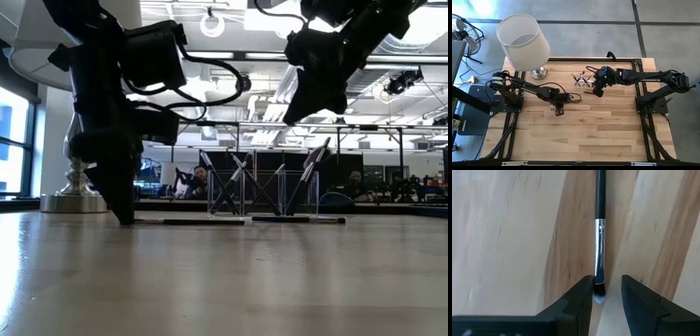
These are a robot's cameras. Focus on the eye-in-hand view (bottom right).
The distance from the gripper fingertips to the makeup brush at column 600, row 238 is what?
That's about 3 centimetres.
